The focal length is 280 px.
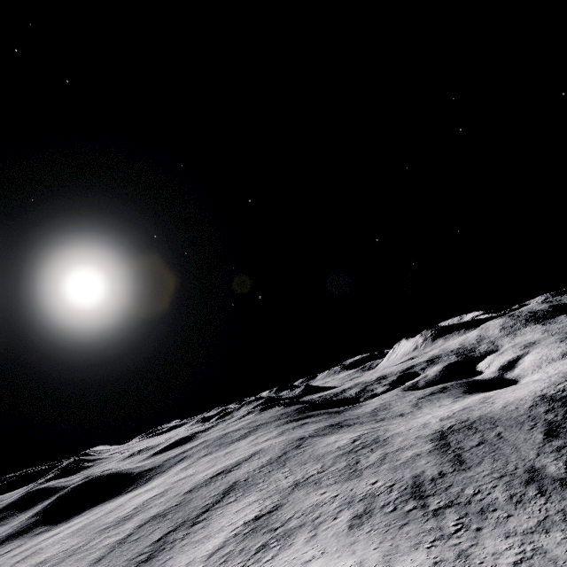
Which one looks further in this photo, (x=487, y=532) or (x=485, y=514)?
(x=485, y=514)

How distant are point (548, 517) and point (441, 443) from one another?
2203cm

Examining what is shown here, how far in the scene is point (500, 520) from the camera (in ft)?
78.8

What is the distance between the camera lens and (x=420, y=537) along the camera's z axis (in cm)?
2459

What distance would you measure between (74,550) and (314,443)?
5540cm

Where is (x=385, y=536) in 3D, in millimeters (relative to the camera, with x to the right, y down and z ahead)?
(9441, 23336, 26156)

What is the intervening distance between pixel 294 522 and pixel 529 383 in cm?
6197

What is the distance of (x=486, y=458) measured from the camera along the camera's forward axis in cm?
3516

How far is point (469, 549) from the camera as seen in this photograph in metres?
21.3

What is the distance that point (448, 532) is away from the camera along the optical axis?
2416 centimetres

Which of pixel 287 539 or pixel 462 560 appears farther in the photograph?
pixel 287 539

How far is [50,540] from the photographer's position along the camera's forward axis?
7981cm

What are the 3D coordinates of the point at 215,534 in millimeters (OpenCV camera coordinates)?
(-10130, 37542, 42375)

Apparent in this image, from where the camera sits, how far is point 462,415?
5434cm

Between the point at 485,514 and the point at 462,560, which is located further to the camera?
the point at 485,514

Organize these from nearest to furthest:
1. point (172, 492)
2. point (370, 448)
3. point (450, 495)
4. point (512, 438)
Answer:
1. point (450, 495)
2. point (512, 438)
3. point (370, 448)
4. point (172, 492)

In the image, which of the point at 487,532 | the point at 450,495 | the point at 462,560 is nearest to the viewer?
the point at 462,560

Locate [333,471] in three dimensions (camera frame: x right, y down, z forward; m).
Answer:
(8.43, 31.69, 47.72)

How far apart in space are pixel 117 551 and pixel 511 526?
204 ft

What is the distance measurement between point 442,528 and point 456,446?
777 inches

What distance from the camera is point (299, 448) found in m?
69.7

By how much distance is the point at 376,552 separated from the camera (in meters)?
24.1

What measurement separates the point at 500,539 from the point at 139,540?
58689 millimetres
